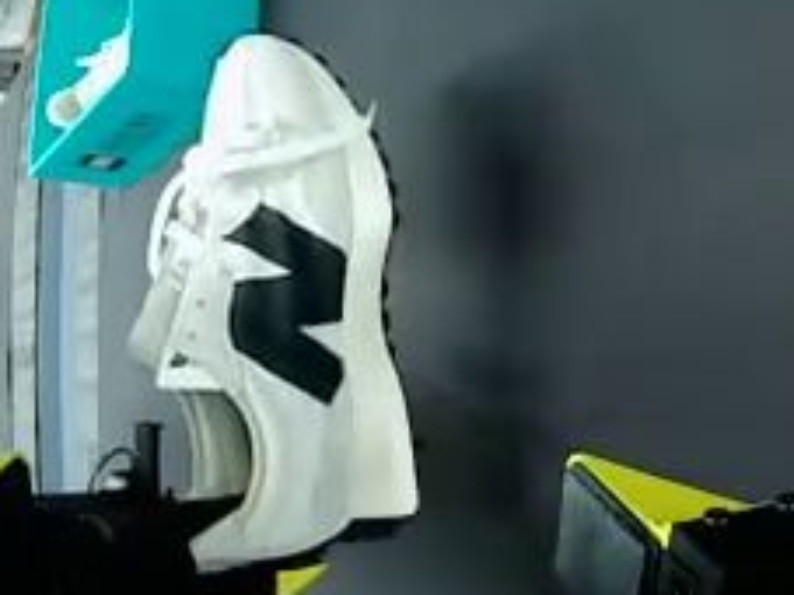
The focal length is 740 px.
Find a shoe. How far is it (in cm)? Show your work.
Location: (271, 232)
Opposite edges: (145, 308), (382, 289)
Apparent size = √((382 − 145)² + (308 − 289)²) = 238 px
Actual size ≈ 12.2 cm
Depth = focal length × actual size / apparent size = 740 × 12.2 / 238 = 37.9 cm
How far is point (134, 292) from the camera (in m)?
0.931
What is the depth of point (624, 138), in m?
0.369
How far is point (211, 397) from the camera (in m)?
0.349
